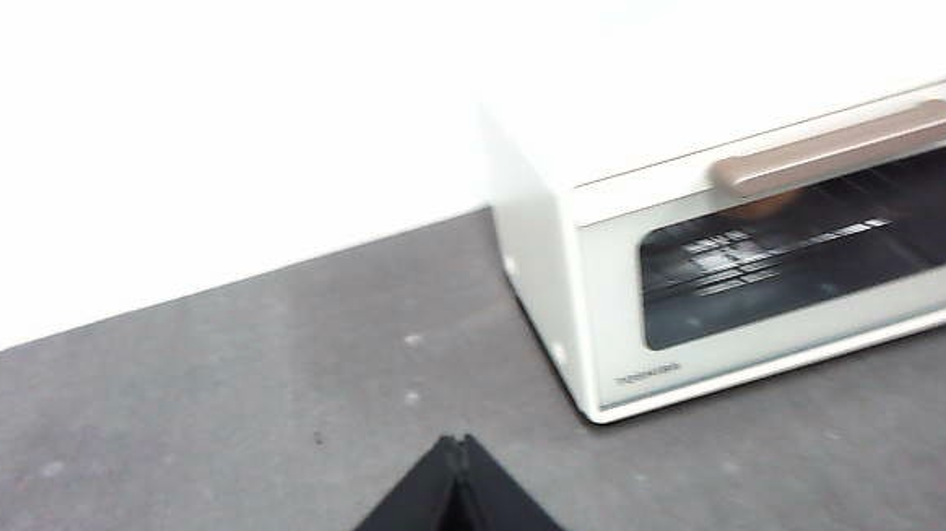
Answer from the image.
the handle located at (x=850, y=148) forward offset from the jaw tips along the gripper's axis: 0.272m
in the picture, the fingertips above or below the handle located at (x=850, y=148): below
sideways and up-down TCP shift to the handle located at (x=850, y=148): 0.197m right and 0.017m up
